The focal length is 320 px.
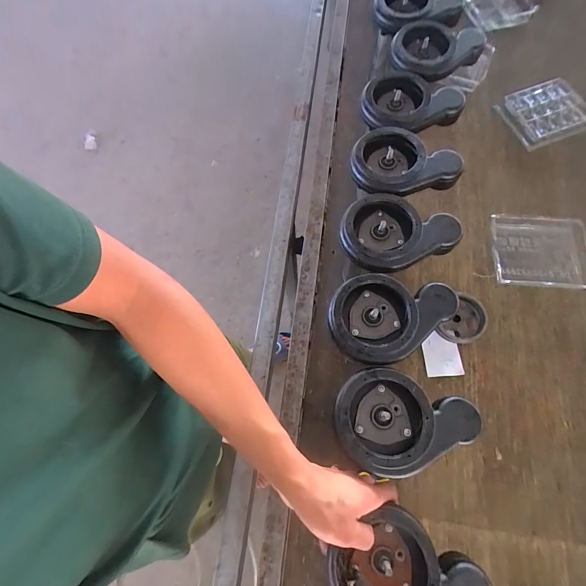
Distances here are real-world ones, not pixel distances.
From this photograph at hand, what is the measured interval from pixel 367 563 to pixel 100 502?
292mm

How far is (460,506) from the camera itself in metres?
0.515

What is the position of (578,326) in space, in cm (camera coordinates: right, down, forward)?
(53.5, 6.3, 60.8)

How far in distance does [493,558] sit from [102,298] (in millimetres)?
637

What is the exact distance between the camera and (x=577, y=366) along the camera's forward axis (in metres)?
0.583

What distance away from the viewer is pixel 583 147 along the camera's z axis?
74.6 cm

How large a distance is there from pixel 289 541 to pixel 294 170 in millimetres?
698

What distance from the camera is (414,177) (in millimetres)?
498

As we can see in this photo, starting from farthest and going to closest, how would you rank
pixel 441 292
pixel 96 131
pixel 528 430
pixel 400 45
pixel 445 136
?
pixel 96 131 → pixel 445 136 → pixel 400 45 → pixel 528 430 → pixel 441 292

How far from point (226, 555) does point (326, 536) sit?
0.883 ft

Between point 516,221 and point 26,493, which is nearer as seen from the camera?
point 26,493

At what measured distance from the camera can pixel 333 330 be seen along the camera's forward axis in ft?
1.425

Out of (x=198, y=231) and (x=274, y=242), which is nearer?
(x=274, y=242)

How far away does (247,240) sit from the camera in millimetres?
1528

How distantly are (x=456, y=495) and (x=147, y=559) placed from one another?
45.6 centimetres

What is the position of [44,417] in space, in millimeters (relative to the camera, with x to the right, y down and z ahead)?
(-181, 91, 236)

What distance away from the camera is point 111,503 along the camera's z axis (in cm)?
28.5

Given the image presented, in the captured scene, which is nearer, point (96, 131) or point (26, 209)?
point (26, 209)

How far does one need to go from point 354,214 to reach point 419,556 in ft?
1.403

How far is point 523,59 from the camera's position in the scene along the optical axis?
91.6cm

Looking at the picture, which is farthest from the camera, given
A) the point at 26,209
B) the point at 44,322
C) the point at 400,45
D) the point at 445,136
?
the point at 445,136

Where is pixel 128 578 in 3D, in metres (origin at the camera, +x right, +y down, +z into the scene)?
(-0.613, 1.061, 1.208)

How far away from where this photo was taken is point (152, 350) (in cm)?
29.7
